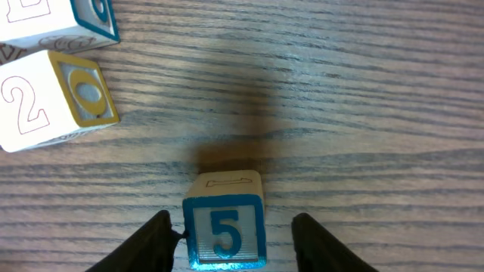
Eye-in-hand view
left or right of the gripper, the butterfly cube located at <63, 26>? That's left.
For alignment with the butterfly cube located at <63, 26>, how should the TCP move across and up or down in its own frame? Go 2.4 in to the left and 2.8 in up.
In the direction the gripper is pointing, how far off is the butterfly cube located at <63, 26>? About 0.8 in, forward only.
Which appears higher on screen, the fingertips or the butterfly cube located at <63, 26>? In the picture, the butterfly cube located at <63, 26> appears higher than the fingertips.
